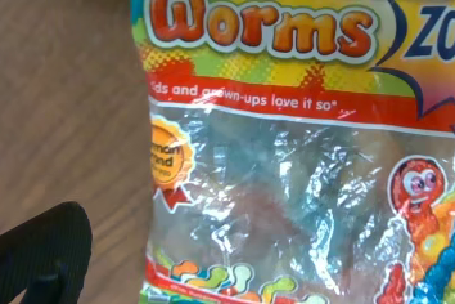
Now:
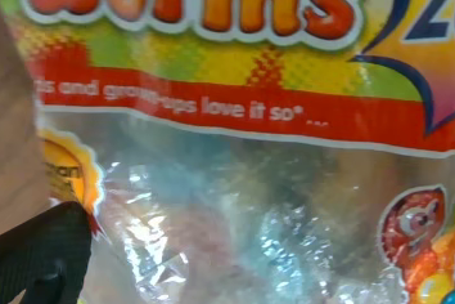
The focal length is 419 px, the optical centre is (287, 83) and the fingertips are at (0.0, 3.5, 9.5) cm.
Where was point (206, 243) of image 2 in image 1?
[265, 203]
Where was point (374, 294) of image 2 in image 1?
[387, 239]
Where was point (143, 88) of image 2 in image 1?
[229, 90]
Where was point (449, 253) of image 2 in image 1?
[447, 219]
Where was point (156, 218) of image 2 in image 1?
[228, 186]
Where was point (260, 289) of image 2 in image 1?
[305, 234]
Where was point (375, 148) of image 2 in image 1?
[386, 128]
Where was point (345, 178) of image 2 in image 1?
[365, 149]
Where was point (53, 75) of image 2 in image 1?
[167, 81]
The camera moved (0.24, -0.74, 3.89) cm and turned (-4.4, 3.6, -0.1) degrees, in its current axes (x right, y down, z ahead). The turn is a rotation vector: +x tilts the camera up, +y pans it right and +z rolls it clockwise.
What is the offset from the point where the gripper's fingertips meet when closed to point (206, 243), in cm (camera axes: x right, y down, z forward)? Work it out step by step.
In image 1: (265, 203)
Lens distortion: small
Without the rotation = (265, 203) rotated by (4.4, -3.6, 0.1) degrees = (239, 169)
Parallax in y = 169 - 243 = -74 px
Pixels from centre = 169 - 83 = 86 px
Depth = (focal length * move down - pixels from centre * move ahead) / parallax = (419 * (-0.74) - 86 * 3.89) / (-74) = (-310.06 - 334.54) / (-74) = -644.6 / (-74) = 8.7 cm
Right of the camera = (x - centre x) * depth / focal length = (206 - 287) * 8.7 / 419 = -1.7 cm
Down from the camera = (y - centre y) * depth / focal length = (243 - 83) * 8.7 / 419 = 3.3 cm
From the fingertips = (right, down, depth) - fingertips = (-1.7, 3.3, 8.7) - (0.0, 3.5, 9.5) = (-1.7, -0.2, -0.8) cm
Would closing now pinch that exact spot? yes
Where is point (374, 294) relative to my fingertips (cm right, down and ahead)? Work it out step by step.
In image 1: (387, 239)
Lens distortion: small
Without the rotation = (387, 239) rotated by (4.4, -3.6, 0.1) degrees = (357, 202)
Parallax in y = 202 - 294 = -92 px
Pixels from centre = 202 - 83 = 119 px
Depth = (focal length * move down - pixels from centre * move ahead) / parallax = (419 * (-0.74) - 119 * 3.89) / (-92) = (-310.06 - 462.91) / (-92) = -772.97 / (-92) = 8.4 cm
Right of the camera = (x - centre x) * depth / focal length = (374 - 287) * 8.4 / 419 = 1.7 cm
Down from the camera = (y - centre y) * depth / focal length = (294 - 83) * 8.4 / 419 = 4.2 cm
From the fingertips = (right, down, depth) - fingertips = (1.7, 4.2, 8.4) - (0.0, 3.5, 9.5) = (1.7, 0.7, -1.1) cm
Would closing now pinch that exact spot? yes
